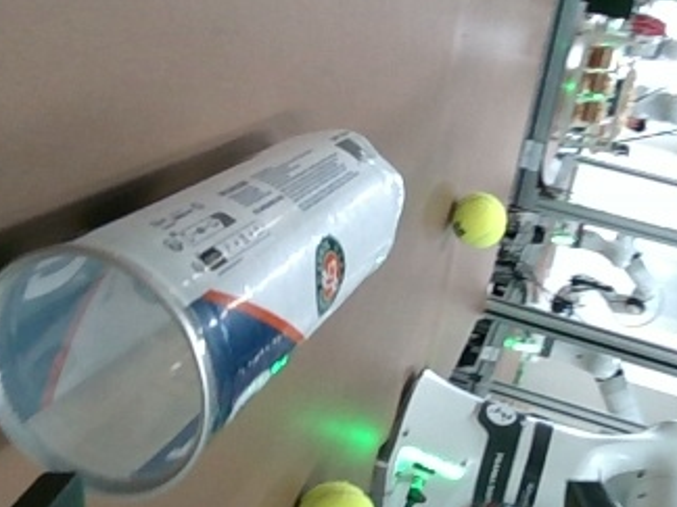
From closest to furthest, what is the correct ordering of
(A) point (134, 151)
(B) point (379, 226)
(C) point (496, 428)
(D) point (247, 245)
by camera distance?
(D) point (247, 245) < (A) point (134, 151) < (B) point (379, 226) < (C) point (496, 428)

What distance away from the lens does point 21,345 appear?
0.786ft

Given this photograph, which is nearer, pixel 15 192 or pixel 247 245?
pixel 15 192

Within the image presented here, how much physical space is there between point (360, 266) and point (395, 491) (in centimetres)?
71.2

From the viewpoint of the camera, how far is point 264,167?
12.25 inches

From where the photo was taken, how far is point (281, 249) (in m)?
0.27

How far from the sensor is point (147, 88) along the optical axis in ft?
0.93

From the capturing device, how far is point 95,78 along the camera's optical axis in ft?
0.83

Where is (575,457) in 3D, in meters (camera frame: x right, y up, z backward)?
(0.282, -0.242, -0.958)

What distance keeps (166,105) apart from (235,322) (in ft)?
0.34

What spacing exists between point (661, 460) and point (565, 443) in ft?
0.38

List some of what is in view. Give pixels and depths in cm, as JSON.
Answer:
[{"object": "tennis can", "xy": [195, 305], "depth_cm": 22.4}]

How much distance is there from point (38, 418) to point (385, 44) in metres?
0.36

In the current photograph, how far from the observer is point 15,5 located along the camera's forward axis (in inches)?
8.43

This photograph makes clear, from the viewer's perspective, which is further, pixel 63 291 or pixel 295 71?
pixel 295 71

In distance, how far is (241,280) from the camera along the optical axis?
24.5 centimetres

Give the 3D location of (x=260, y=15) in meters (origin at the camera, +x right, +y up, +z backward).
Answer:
(-0.034, 0.104, -0.351)

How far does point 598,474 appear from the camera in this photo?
3.128ft
